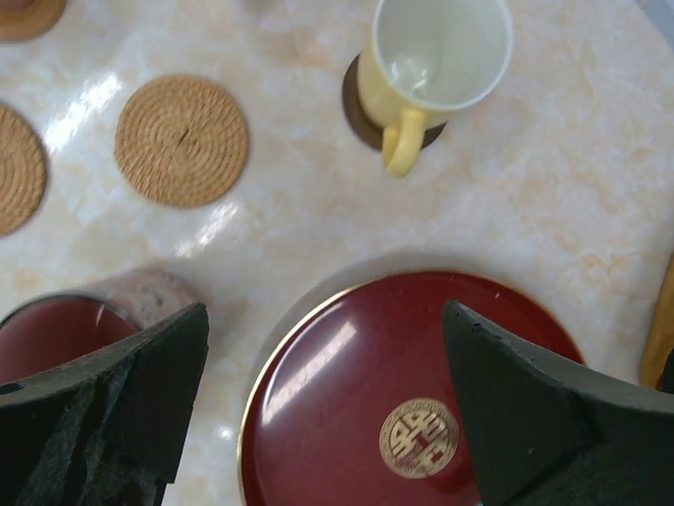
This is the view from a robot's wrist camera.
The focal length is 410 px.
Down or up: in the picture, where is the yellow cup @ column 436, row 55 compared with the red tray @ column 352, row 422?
Up.

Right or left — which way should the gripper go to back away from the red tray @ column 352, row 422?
Left.

